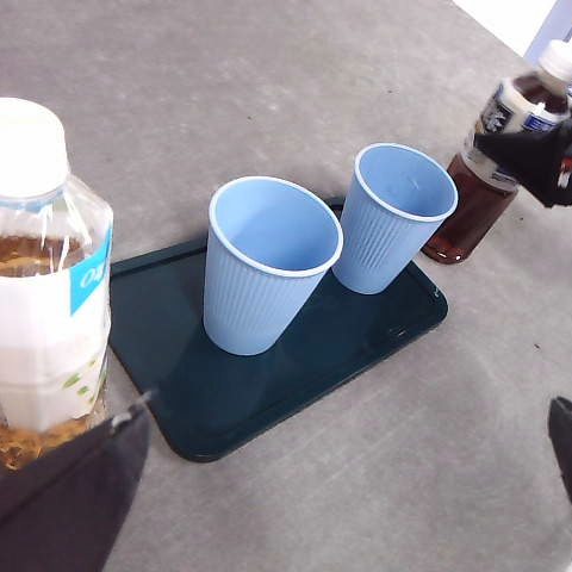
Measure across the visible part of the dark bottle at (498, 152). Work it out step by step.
Physical span ≈ 21.4 cm
Edge pixels: (431, 257), (568, 45)
Span in pixels = √((568 - 431)² + (257 - 45)²) = 252 px
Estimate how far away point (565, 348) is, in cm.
51.9
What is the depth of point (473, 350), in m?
0.476
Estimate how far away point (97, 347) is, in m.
0.242
